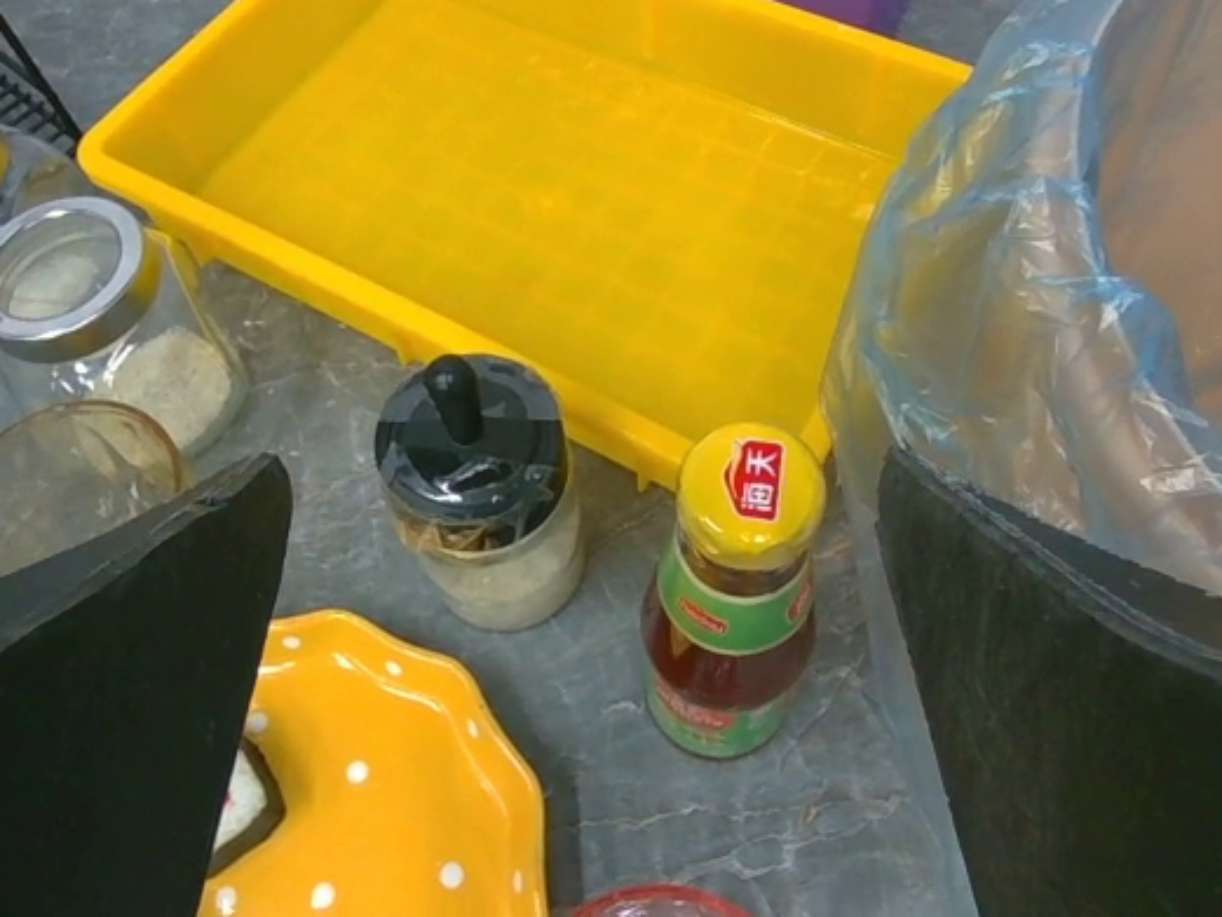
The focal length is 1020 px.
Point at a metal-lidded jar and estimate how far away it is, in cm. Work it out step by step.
Pixel: (85, 306)
Opposite edges: (10, 389), (198, 287)
Span in pixels = sqrt((198 - 10)^2 + (389 - 287)^2) = 214 px
Physical span: about 8.3 cm
Distance from the camera = focal length * physical span / span in pixels = 1020 * 8.3 / 214 = 39.6 cm
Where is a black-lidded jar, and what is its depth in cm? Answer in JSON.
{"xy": [472, 453], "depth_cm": 32.2}
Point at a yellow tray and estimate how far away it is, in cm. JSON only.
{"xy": [533, 148], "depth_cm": 53.8}
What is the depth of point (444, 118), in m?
0.554
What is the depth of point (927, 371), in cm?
21.1
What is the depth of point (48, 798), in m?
0.085
